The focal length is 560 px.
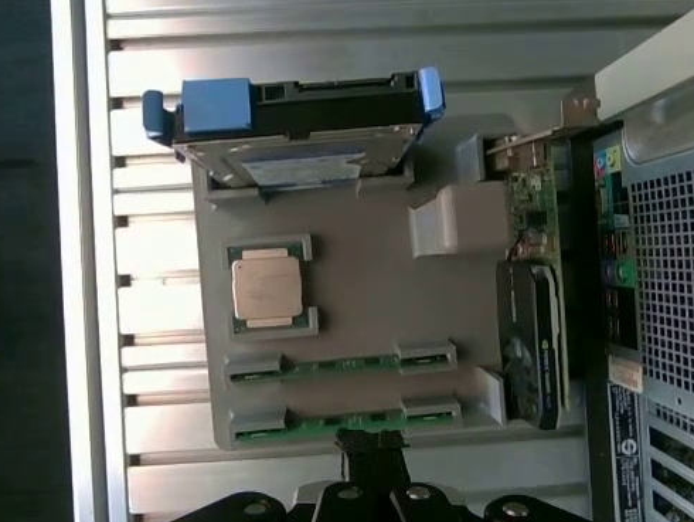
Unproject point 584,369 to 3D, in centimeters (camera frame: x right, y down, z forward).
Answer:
(15.9, 7.3, 37.6)

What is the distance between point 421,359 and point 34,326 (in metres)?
1.139

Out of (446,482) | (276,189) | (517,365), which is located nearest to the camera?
(517,365)

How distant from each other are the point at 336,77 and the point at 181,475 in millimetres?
288

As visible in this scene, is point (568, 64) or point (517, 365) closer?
point (517, 365)

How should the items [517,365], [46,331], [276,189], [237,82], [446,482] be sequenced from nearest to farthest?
[237,82] → [517,365] → [276,189] → [446,482] → [46,331]

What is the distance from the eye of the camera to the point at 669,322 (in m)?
0.300

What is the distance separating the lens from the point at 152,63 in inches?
14.70

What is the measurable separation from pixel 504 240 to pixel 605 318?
17.1 cm

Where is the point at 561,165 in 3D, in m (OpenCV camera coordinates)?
(0.146, -0.065, 0.378)

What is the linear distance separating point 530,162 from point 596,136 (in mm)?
86

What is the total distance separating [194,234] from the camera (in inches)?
14.68

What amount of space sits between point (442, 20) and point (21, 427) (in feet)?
4.134

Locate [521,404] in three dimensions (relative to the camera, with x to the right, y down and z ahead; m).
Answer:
(0.101, 0.083, 0.325)

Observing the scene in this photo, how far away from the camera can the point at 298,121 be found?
220 millimetres

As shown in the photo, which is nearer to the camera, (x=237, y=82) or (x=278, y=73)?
(x=237, y=82)

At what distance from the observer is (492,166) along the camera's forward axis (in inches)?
13.50

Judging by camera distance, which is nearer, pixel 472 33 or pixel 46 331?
pixel 472 33

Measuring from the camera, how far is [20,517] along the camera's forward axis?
1.216 meters

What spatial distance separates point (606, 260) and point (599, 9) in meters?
0.178

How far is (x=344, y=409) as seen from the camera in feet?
1.212

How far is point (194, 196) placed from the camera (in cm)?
36.9

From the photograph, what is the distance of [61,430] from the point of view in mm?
1217
